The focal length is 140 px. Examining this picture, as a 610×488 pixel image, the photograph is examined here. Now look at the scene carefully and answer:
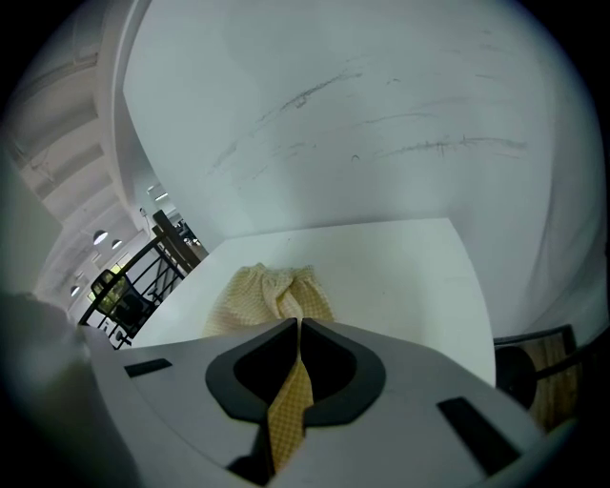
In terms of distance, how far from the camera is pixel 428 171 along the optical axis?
0.628 ft

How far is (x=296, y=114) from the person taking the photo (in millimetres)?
226

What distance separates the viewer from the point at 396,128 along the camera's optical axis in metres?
0.176

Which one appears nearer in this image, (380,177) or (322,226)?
(380,177)

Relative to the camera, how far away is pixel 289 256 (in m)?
0.319

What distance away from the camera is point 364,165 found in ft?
0.788

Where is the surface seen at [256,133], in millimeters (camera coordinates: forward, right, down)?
(281, -111, -263)

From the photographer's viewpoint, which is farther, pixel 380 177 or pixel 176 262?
pixel 176 262

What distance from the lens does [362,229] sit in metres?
0.290

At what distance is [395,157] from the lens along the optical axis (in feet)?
0.680

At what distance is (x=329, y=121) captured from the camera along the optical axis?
0.705ft

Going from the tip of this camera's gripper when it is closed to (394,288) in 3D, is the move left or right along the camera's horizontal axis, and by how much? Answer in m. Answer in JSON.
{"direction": "right", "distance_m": 0.125}

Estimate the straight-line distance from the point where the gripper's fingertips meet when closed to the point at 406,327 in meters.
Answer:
0.125

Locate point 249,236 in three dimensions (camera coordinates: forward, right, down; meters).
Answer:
(0.518, -0.204, -0.032)

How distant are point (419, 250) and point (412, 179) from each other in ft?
0.433

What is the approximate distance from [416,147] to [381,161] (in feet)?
0.223

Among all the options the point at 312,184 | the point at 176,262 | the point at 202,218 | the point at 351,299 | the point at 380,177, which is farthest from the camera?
the point at 176,262

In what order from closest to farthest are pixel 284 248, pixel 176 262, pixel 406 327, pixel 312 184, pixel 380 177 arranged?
pixel 406 327, pixel 380 177, pixel 312 184, pixel 284 248, pixel 176 262

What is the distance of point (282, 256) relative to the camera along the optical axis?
0.329 m

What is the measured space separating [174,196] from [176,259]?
80.39 inches

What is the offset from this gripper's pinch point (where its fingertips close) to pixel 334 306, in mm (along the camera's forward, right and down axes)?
(78, 48, 30)

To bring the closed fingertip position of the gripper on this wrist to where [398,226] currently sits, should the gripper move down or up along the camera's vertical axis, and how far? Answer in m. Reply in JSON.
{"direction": "up", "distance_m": 0.090}

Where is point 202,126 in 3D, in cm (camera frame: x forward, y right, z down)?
(31.2, -31.3, -36.8)

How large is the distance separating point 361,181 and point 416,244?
0.156m

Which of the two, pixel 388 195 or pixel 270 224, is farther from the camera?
pixel 270 224

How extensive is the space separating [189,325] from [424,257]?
485mm

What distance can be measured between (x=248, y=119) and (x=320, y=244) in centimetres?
34.3
